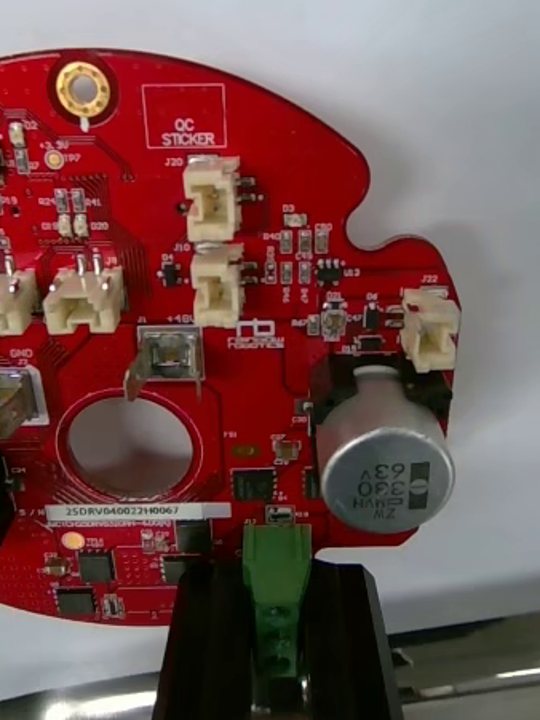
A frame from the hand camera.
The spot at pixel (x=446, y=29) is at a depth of 8 cm.
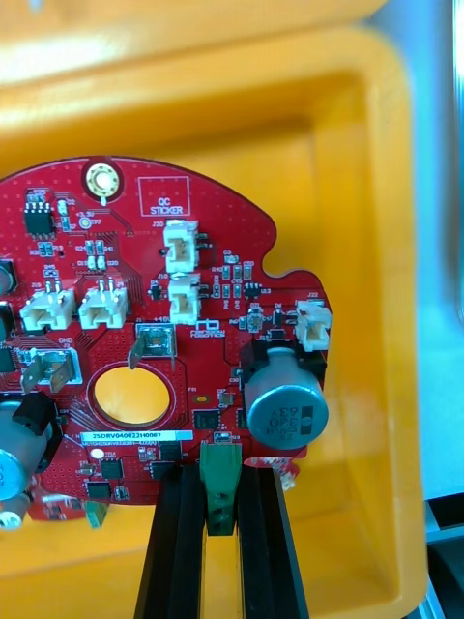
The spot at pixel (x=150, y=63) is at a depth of 13 cm.
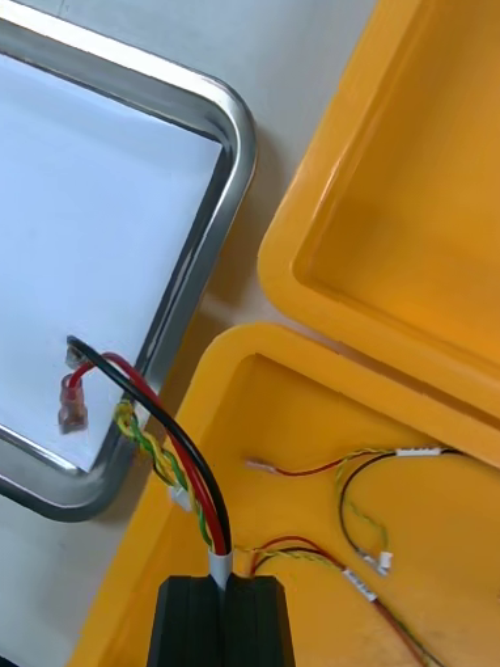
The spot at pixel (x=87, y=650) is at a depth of 26 cm.
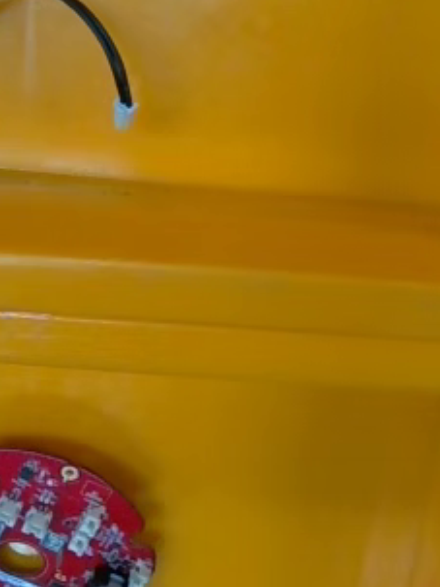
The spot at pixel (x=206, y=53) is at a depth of 23 cm.
